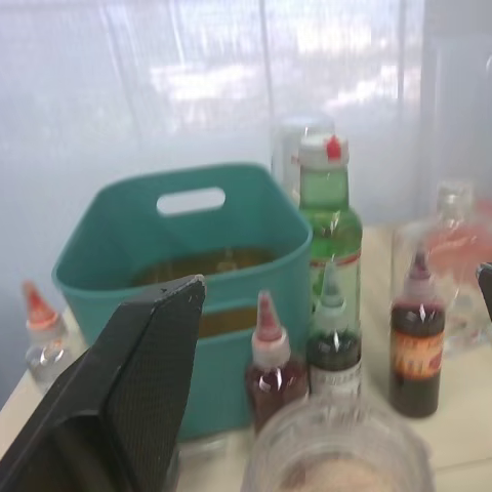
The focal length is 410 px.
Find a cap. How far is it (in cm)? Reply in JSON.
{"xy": [322, 151], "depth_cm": 31.1}
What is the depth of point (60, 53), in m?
0.600
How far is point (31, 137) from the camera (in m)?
0.641
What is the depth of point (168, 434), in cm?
7.3
